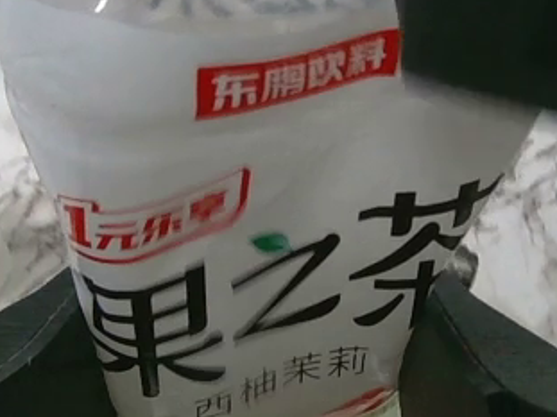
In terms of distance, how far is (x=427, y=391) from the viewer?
9.9 cm

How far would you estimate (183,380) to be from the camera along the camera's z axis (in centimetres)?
11.0

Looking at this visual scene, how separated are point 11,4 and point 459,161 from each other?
0.057 metres

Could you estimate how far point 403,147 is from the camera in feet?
0.289

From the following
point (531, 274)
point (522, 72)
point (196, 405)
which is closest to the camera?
point (522, 72)

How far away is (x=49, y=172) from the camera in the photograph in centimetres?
8.0

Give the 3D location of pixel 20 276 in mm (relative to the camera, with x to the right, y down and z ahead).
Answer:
(-113, 30, 313)

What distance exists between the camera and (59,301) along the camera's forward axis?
0.107 meters

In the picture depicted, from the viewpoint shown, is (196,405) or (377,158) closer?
(377,158)

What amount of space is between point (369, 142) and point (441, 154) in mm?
10

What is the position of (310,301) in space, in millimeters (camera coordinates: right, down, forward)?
(5, 14, 104)

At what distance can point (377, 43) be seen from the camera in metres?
0.078

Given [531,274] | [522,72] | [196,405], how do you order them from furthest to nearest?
[531,274]
[196,405]
[522,72]

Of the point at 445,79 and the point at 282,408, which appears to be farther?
the point at 282,408

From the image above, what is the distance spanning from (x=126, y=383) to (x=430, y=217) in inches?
2.09

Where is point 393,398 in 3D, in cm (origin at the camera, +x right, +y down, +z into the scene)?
(2.1, 3.5, 13.2)

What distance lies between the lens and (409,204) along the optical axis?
0.094m

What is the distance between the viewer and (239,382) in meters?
0.114

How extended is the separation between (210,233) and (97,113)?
0.023 metres

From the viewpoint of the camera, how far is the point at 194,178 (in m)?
0.081

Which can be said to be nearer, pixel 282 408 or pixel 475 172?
pixel 475 172

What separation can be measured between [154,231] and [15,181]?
0.265 m
